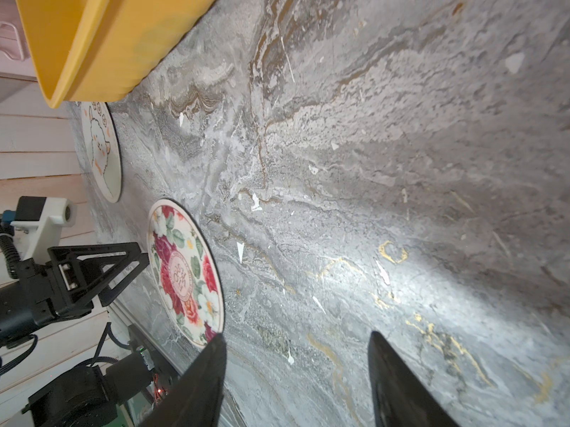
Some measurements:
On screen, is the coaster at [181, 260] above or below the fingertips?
above
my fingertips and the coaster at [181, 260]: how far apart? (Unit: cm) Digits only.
25
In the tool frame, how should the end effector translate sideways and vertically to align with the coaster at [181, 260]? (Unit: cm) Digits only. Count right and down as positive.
(-15, 10)
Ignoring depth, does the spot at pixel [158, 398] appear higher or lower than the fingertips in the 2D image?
lower
